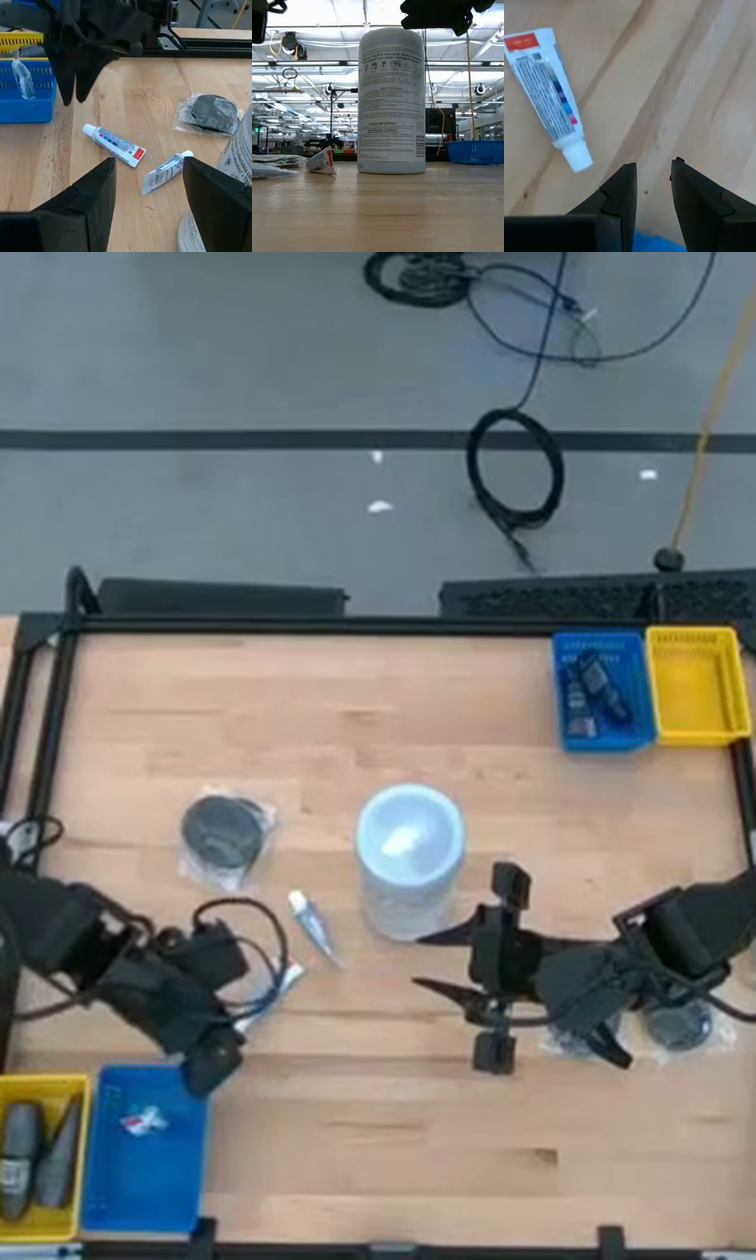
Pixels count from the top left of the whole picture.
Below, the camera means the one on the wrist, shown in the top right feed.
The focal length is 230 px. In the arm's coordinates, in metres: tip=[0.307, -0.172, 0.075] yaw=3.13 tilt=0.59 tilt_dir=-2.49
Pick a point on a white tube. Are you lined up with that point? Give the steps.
White tube: pixel (544, 98)
Spot straight below the gripper: (598, 152)
Offset right in the image ≈ -0.041 m
Offset up in the image ≈ 0.039 m
Image right, in the arm's axes = (cos(yaw), sin(yaw)) = (cos(3.13), sin(3.13)) = (-1.000, 0.012)
Image up, in the arm's axes = (-sin(yaw), cos(yaw)) = (-0.012, -1.000)
Move = offset right × image right + offset up × image up = -0.041 × (-1.000, 0.012) + 0.039 × (-0.012, -1.000) = (0.041, -0.039) m
Goal = tip + move = (0.307, -0.172) + (0.041, -0.039) = (0.348, -0.211) m
Length of the move = √(0.041² + (-0.039)²) = 0.057 m
Lined up (within 0.02 m)? 0.057 ≥ 0.02, so no
